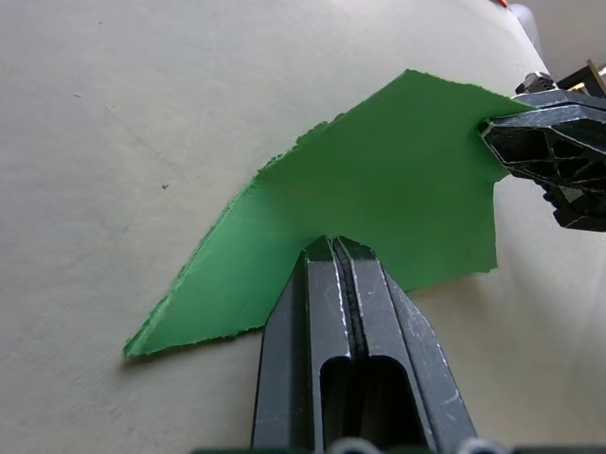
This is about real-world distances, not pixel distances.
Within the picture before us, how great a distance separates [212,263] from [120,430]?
35mm

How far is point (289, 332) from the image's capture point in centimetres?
6.5

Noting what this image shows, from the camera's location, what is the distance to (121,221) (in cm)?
7.7

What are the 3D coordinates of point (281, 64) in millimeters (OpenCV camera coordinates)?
(-8, -57, 132)

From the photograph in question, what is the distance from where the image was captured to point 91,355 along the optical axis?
6.5cm

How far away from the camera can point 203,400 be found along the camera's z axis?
7.3cm

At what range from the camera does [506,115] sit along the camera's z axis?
142 mm

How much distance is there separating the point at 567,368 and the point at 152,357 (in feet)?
0.614

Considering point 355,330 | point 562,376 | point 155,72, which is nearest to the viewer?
point 355,330

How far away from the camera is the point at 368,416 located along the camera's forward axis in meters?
0.062

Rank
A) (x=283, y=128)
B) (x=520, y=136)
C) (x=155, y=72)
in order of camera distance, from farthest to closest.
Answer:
1. (x=520, y=136)
2. (x=283, y=128)
3. (x=155, y=72)

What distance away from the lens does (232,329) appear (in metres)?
0.080

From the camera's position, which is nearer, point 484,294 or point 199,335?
point 199,335

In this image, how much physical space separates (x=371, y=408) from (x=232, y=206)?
55 mm

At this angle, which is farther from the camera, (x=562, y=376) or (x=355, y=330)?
(x=562, y=376)

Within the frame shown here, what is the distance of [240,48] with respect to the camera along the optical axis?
0.399 ft

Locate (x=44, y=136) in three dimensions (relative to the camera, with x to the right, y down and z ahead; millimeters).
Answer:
(-52, -18, 74)

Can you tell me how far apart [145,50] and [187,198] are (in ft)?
0.142

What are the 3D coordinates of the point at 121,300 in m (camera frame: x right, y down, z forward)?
(-0.035, 0.014, 0.071)

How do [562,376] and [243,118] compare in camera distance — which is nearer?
[243,118]

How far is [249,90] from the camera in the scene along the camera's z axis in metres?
0.116

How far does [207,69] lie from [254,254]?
0.058 meters

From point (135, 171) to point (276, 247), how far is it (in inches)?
1.44
